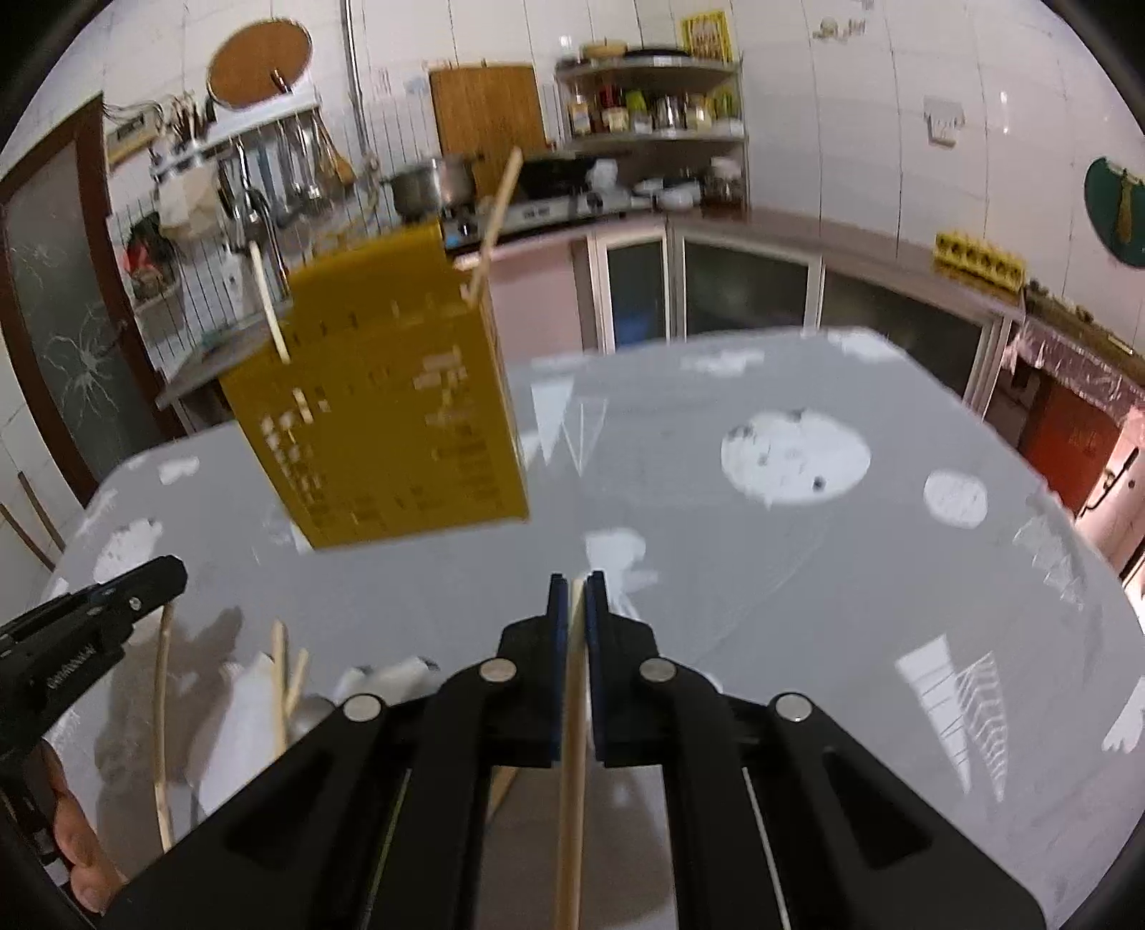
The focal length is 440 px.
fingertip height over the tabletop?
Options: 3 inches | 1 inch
3 inches
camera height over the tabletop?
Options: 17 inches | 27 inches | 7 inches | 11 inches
7 inches
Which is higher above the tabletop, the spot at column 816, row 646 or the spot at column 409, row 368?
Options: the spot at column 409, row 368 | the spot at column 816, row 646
the spot at column 409, row 368
